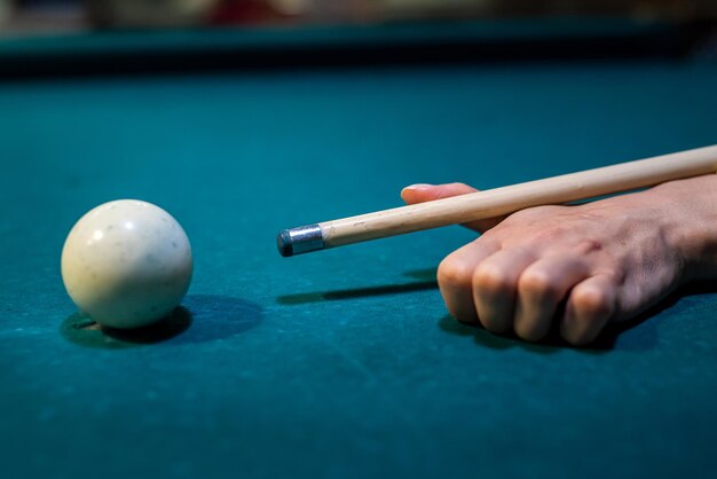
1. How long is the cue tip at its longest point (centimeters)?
About 2 cm.
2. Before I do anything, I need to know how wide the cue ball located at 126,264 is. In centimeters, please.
About 6 cm.
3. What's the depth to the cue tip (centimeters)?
About 58 cm.
